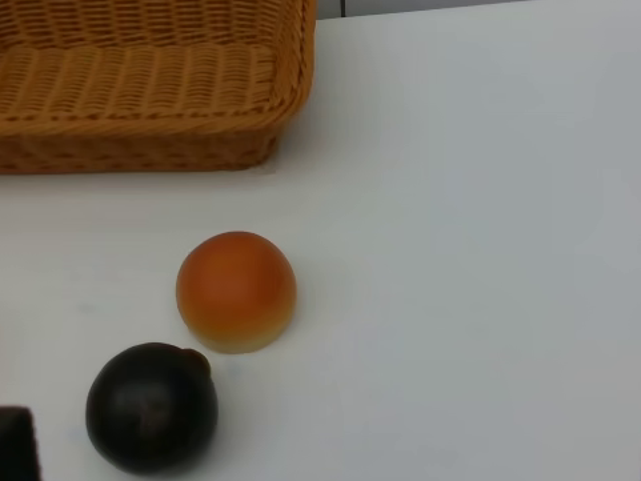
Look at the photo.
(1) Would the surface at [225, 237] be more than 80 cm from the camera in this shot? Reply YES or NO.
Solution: NO.
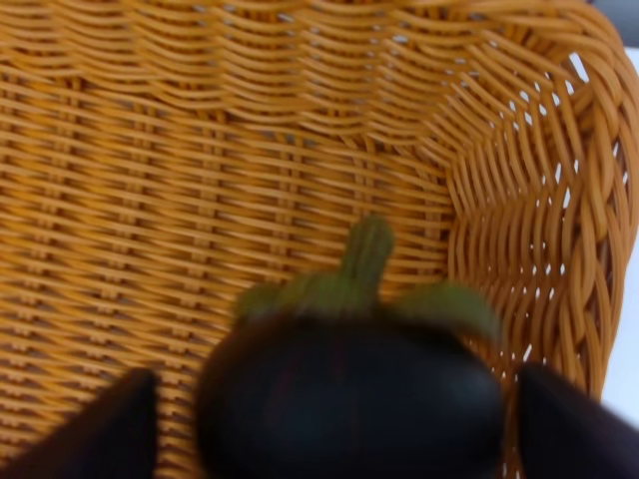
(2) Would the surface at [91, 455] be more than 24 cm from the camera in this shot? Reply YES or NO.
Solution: NO.
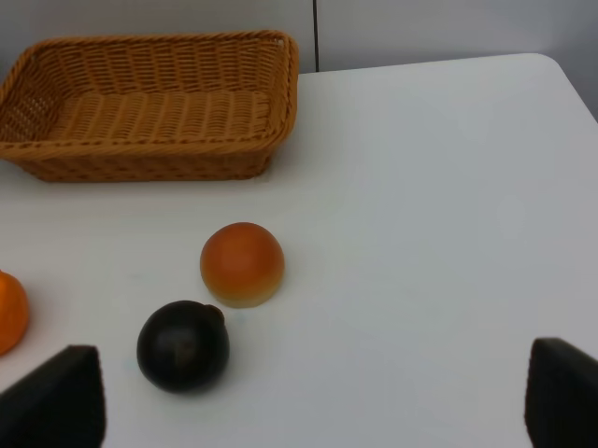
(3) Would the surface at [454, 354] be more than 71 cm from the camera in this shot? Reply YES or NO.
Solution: NO.
